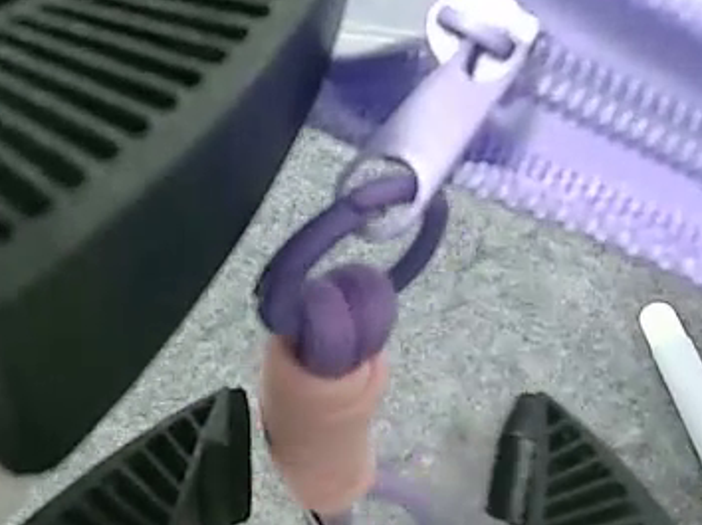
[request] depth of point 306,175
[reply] Approx. 31.5cm
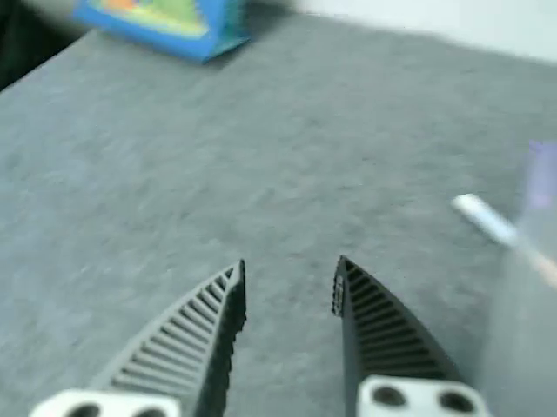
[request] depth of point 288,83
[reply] Approx. 39.1cm
